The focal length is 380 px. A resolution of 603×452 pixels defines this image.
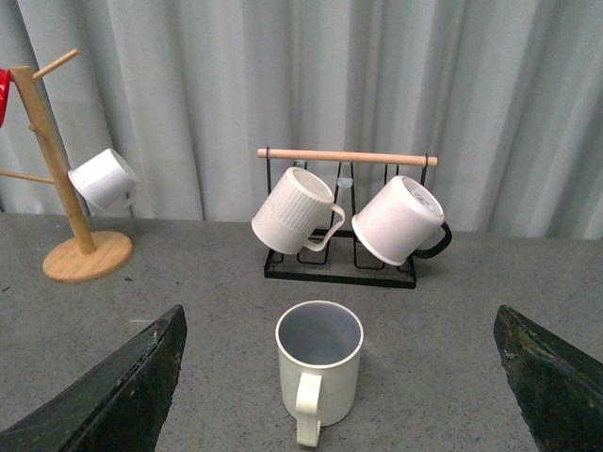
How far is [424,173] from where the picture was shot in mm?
514

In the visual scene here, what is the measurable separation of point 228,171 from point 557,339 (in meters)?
0.630

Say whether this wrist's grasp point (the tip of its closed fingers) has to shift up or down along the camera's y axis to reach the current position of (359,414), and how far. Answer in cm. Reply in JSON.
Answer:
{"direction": "down", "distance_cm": 16.4}

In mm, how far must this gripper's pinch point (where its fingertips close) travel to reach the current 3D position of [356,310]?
420

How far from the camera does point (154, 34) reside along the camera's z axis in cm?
53.7

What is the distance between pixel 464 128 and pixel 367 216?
0.273 m

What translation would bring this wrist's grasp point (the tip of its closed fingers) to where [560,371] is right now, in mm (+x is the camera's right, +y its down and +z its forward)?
(45, 6, -25)

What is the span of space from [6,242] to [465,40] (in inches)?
32.60

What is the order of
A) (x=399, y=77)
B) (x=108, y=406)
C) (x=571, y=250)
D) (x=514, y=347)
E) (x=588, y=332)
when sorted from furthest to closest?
(x=571, y=250) > (x=399, y=77) > (x=588, y=332) > (x=514, y=347) > (x=108, y=406)

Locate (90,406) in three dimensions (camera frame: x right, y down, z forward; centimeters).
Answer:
(-3.6, 3.0, 6.4)

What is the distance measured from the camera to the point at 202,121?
0.632 m

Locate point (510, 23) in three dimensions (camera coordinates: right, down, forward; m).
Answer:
(0.291, -0.291, 0.520)

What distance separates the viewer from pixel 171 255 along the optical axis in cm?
61.5

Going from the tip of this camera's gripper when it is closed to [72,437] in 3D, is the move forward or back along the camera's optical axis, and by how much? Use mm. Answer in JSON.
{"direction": "back", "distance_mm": 42}

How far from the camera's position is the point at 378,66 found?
589mm

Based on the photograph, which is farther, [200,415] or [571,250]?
[571,250]

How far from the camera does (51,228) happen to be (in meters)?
0.690

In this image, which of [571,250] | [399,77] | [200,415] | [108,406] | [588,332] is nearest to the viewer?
[108,406]

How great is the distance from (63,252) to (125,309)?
19.0 cm

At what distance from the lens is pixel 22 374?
0.418 meters

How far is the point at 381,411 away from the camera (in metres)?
0.380

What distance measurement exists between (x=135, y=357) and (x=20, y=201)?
849 mm

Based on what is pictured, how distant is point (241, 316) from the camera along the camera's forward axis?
49.6 centimetres

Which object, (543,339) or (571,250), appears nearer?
(543,339)

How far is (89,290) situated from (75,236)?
0.099m

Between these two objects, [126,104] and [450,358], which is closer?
[450,358]

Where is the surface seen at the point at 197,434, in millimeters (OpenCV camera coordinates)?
(-101, 197, 359)
